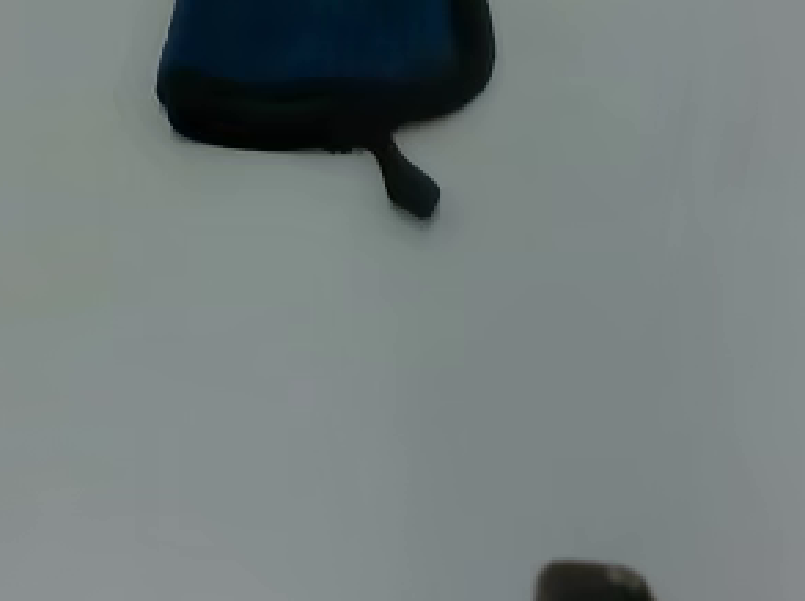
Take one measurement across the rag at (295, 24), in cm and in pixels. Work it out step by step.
Physical size ≈ 11.3 cm
Endpoints: (173, 9), (492, 49)
Apparent size = √((492 − 173)² + (49 − 9)²) = 321 px
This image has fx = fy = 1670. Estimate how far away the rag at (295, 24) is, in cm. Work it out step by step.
Distance from the camera = focal length × physical size / apparent size = 1670 × 11.3 / 321 = 58.8 cm
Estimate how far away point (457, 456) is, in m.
0.506
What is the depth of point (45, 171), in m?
0.571
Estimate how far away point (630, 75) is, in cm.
58.2
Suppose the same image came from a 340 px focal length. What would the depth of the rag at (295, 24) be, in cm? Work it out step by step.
Distance from the camera = focal length × physical size / apparent size = 340 × 11.3 / 321 = 12.0 cm
